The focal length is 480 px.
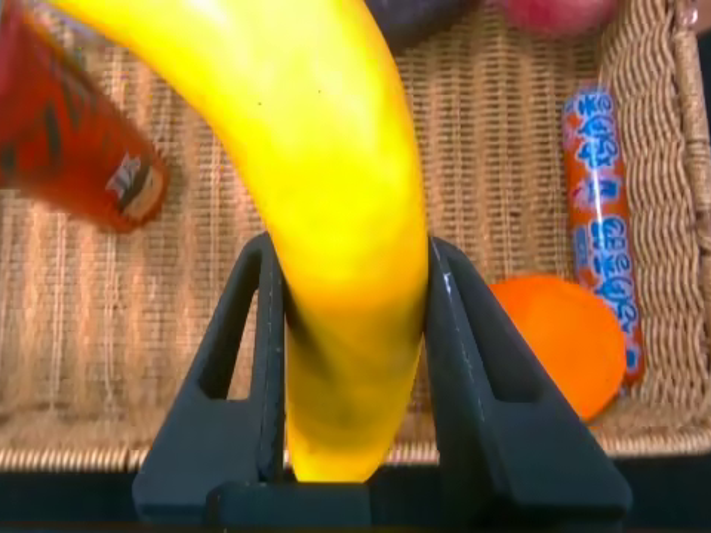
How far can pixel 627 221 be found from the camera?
10.70 inches

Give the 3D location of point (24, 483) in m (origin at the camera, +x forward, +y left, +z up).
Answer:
(0.242, 0.178, -0.117)

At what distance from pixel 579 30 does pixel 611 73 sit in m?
0.032

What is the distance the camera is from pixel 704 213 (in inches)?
9.47

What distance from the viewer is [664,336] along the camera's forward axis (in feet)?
0.845

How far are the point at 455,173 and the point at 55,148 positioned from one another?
0.699 ft

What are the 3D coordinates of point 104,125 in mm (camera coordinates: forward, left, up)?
(183, 99, 56)

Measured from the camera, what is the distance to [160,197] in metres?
0.256

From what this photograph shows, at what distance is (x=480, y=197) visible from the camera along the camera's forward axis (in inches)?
11.61

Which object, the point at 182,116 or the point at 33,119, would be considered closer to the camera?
the point at 33,119

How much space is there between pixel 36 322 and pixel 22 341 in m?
0.013

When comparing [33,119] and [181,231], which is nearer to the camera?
[33,119]

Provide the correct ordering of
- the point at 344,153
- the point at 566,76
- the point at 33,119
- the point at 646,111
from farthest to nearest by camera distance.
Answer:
the point at 566,76, the point at 646,111, the point at 33,119, the point at 344,153

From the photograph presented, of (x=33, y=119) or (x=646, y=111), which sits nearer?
(x=33, y=119)

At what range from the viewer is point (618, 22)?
289 millimetres

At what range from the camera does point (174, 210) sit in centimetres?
26.5

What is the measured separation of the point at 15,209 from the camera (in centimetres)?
25.5

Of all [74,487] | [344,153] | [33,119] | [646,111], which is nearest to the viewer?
[344,153]

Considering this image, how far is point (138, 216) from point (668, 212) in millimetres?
273

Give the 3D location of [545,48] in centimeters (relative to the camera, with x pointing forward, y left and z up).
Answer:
(31.2, -11.9, 13.7)

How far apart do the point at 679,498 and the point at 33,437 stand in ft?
1.130

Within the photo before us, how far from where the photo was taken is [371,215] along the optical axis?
0.317 ft
